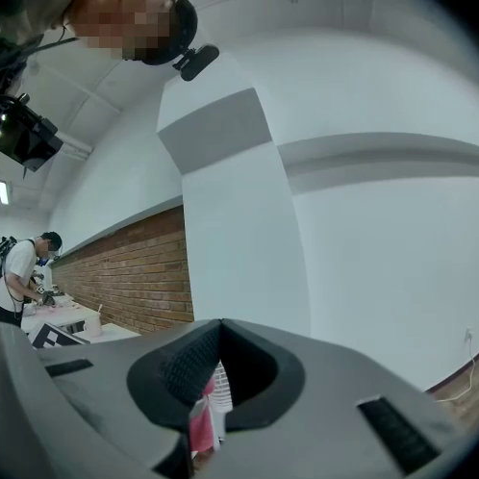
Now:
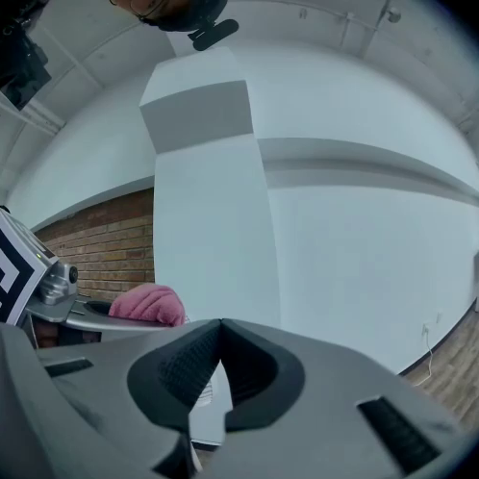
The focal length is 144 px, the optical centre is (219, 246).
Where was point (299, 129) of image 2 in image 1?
[318, 127]
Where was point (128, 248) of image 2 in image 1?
[166, 262]
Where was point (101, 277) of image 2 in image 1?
[143, 288]
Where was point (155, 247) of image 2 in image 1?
[190, 263]
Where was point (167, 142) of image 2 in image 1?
[190, 163]
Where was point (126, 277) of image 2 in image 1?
[166, 288]
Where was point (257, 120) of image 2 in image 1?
[274, 126]
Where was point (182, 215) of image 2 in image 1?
[211, 233]
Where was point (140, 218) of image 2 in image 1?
[175, 234]
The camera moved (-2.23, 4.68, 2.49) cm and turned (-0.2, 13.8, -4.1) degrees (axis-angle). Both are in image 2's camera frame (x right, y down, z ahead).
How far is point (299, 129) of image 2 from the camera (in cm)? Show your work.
Same point in image 1: (318, 127)
Lens distortion: too large to triangulate
Depth ≈ 45.5 cm
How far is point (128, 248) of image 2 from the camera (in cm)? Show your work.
Same point in image 1: (166, 262)
Lens distortion: too large to triangulate
Depth ≈ 71.2 cm
